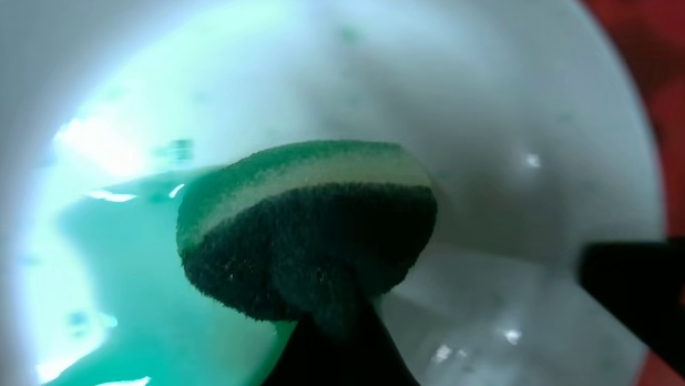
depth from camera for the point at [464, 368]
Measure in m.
about 0.113 m

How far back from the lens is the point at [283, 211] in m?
about 0.088 m

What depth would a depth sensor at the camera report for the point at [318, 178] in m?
about 0.088 m

